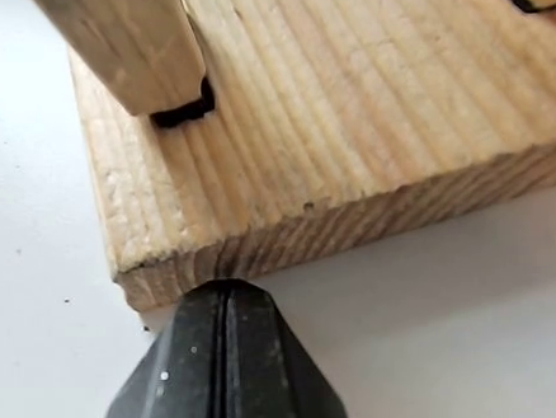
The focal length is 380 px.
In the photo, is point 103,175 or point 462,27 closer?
point 103,175

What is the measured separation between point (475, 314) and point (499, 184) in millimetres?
31

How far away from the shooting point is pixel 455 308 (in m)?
0.096

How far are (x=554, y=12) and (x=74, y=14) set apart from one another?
10.5cm

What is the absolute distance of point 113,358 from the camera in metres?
0.083

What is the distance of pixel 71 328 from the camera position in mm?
86

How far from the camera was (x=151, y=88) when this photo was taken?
7.9cm

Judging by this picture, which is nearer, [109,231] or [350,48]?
[109,231]

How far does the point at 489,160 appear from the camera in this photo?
0.084 meters

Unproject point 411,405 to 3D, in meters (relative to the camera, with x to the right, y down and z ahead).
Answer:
(0.030, 0.043, 0.083)

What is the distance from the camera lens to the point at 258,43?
9.9 cm

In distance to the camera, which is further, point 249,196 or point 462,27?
point 462,27

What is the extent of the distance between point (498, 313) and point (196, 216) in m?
0.075

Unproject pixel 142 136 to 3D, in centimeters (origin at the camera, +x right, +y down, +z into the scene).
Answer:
(-3.0, -1.6, 8.7)

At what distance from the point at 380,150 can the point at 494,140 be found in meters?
0.023

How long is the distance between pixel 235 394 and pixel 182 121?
6.1 cm

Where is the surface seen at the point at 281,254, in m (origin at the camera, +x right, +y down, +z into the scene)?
(0.001, 0.011, 0.091)

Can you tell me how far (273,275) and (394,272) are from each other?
0.031 m

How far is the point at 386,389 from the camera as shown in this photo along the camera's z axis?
0.278ft

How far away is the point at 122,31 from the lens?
6.7 cm

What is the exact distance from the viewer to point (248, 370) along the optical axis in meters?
0.060
